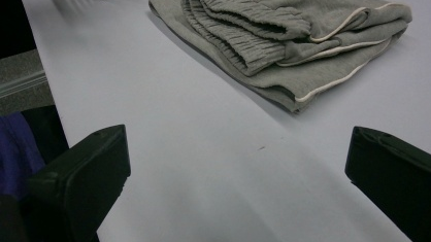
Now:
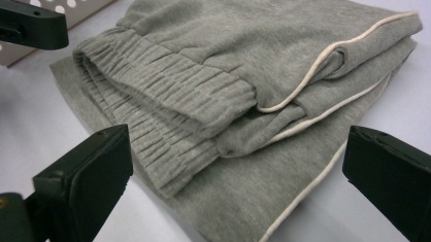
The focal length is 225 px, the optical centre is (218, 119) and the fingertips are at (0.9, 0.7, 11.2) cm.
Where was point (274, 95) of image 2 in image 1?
[321, 32]
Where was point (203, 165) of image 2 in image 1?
[274, 59]
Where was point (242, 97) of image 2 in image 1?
[305, 25]
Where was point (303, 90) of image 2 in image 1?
[339, 31]
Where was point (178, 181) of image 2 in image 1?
[260, 62]
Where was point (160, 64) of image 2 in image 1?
[247, 4]
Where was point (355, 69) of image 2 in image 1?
[371, 26]
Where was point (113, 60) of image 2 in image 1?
out of view
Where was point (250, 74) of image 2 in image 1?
[310, 16]
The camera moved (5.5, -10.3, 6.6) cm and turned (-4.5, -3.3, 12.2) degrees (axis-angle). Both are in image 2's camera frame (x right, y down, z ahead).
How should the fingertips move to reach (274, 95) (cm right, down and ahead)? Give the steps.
In image 1: (321, 32)
Lens distortion: small
With the camera's turn undone = (321, 32) rotated by (4.5, 3.3, -12.2) degrees = (317, -14)
Shift in y = -14 − 95 = -109 px
Pixels from centre = -14 − 119 = -133 px
Depth = (focal length × move down − pixels from centre × move ahead) / shift = (225 × (-10.3) − (-133) × 6.6) / (-109) = (-2317.5 − (-877.8)) / (-109) = -1439.7 / (-109) = 13.2 cm
Right of the camera = (x − centre x) × depth / focal length = (274 − 218) × 13.2 / 225 = 3.3 cm
Down from the camera = (y − centre y) × depth / focal length = (95 − 119) × 13.2 / 225 = -1.4 cm
From the fingertips = (right, down, depth) − fingertips = (3.3, -1.4, 13.2) − (0.9, 0.7, 11.2) = (2.4, -2.1, 2.0) cm
Would the fingertips close on that exact spot? no
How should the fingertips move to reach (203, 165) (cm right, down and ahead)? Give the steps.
In image 1: (274, 59)
Lens distortion: small
With the camera's turn undone = (274, 59) rotated by (4.5, 3.3, -12.2) degrees = (273, 26)
Shift in y = 26 − 165 = -139 px
Pixels from centre = 26 − 119 = -93 px
Depth = (focal length × move down − pixels from centre × move ahead) / shift = (225 × (-10.3) − (-93) × 6.6) / (-139) = (-2317.5 − (-613.8)) / (-139) = -1703.7 / (-139) = 12.3 cm
Right of the camera = (x − centre x) × depth / focal length = (203 − 218) × 12.3 / 225 = -0.8 cm
Down from the camera = (y − centre y) × depth / focal length = (165 − 119) × 12.3 / 225 = 2.5 cm
From the fingertips = (right, down, depth) − fingertips = (-0.8, 2.5, 12.3) − (0.9, 0.7, 11.2) = (-1.7, 1.8, 1.1) cm
Would the fingertips close on that exact spot? no
